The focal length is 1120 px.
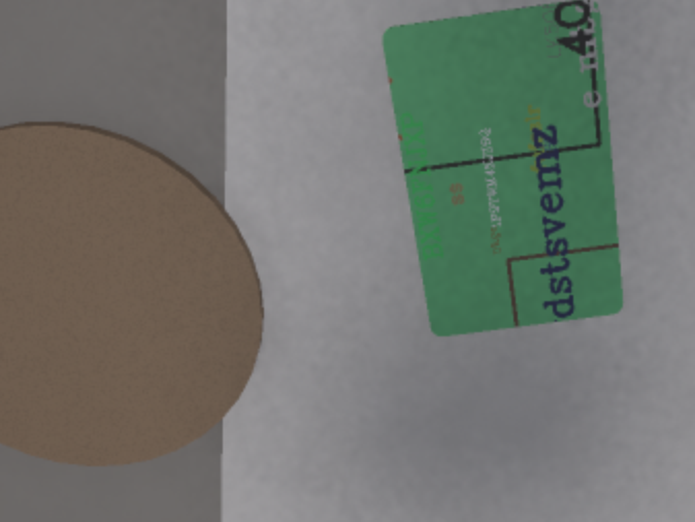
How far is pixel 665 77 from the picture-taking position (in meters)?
0.280

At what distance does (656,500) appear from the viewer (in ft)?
1.081

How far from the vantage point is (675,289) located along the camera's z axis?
0.991 ft

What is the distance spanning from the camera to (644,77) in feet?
0.920

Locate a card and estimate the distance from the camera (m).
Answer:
(508, 166), 0.292 m

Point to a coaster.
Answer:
(71, 294)

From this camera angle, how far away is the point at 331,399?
32.4 cm

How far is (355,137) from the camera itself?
293 millimetres
